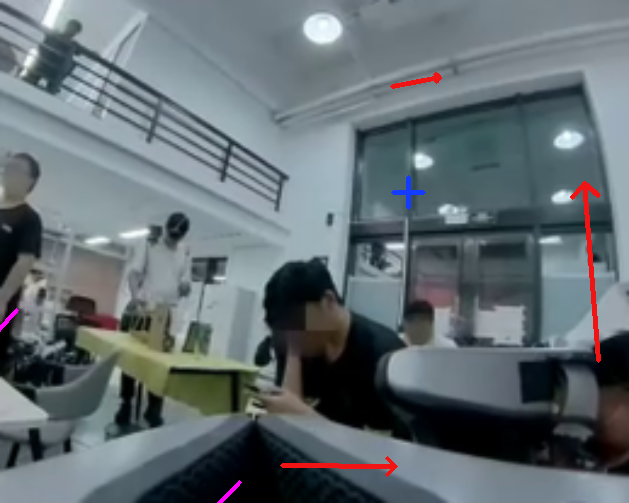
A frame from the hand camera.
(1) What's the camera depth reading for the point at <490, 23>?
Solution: That's 12.9 ft.
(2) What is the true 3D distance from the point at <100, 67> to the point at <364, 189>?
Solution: Roughly 13.3 ft in a straight line.
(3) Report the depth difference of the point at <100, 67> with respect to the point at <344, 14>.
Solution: About -3.1 ft.
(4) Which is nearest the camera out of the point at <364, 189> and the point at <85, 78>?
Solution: That's the point at <85, 78>.
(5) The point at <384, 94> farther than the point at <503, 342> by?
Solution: Approximately 4.1 ft.
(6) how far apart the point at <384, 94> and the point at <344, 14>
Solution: The distance is about 4.3 ft.
